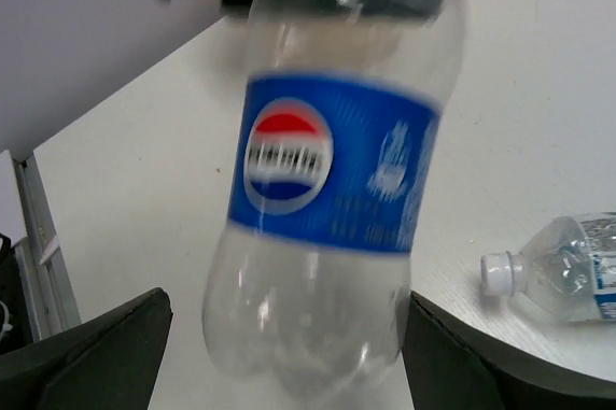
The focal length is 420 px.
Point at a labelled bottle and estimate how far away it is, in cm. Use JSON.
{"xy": [582, 268], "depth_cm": 26.1}
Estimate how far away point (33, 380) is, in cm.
7.5
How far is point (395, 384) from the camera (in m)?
0.321
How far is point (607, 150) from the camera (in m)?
0.349
